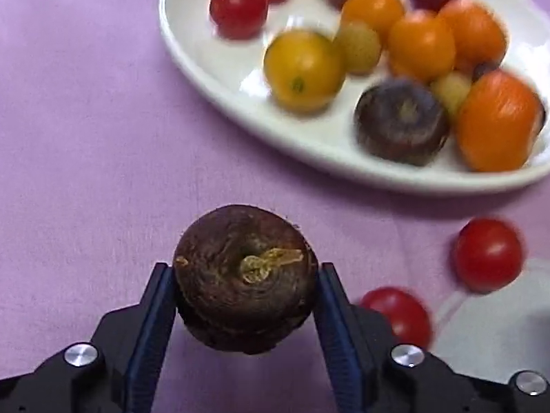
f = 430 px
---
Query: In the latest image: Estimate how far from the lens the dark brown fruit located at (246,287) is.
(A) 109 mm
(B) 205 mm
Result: A
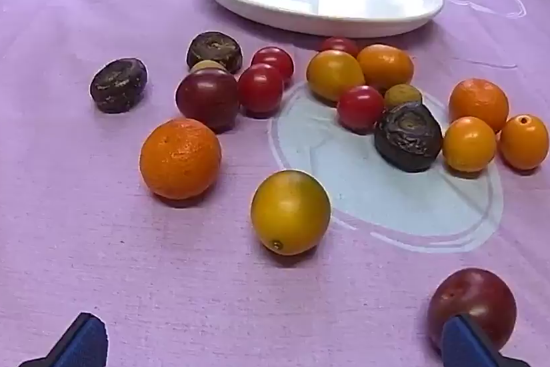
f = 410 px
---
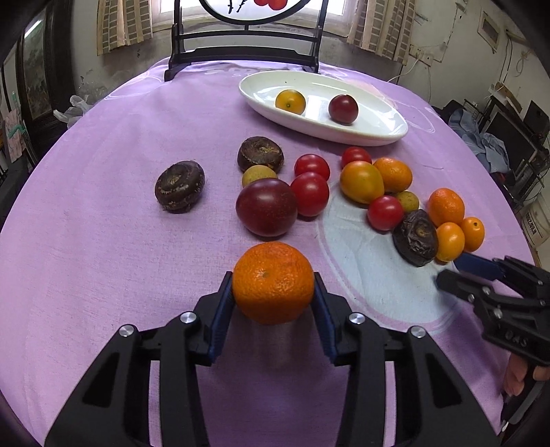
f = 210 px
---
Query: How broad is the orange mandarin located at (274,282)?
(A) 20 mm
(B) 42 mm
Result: B
